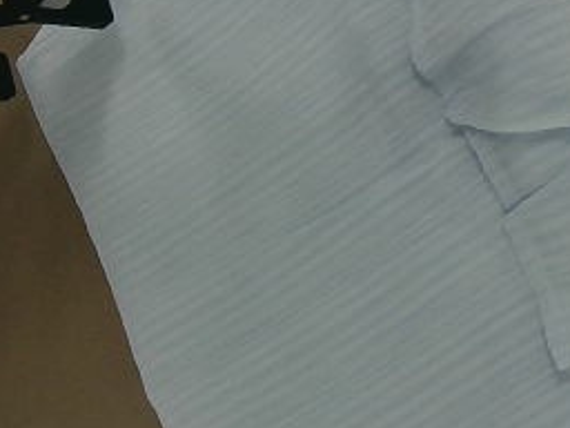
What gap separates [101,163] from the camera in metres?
0.451

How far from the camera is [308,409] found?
15.69 inches

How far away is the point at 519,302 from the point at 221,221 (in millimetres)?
126

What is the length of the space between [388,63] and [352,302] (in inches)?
3.56

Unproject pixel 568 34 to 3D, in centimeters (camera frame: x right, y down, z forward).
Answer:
(9.6, -6.0, 33.8)

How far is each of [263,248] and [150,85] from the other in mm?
89

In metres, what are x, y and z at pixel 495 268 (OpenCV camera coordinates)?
(0.074, 0.019, 0.363)

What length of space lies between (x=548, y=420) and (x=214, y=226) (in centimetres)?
15.1

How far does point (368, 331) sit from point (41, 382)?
0.540ft

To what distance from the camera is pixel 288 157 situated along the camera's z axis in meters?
0.406

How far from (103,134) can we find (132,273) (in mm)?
61

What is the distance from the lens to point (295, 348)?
1.318 feet

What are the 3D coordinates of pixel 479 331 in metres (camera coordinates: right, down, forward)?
(0.069, 0.041, 0.365)

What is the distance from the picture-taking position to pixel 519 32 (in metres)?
0.347

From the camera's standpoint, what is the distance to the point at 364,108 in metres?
0.391

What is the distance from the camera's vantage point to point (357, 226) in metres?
0.390

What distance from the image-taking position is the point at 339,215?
1.293ft

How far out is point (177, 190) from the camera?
0.431 m
